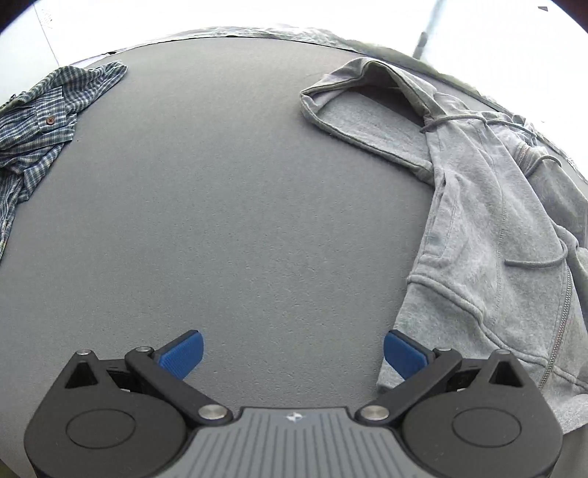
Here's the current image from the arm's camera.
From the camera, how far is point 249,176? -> roughly 21 cm
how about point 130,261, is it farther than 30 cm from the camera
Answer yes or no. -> no
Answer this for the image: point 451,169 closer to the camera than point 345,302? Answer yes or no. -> no
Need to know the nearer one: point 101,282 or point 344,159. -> point 101,282
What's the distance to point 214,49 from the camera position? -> roughly 32 cm
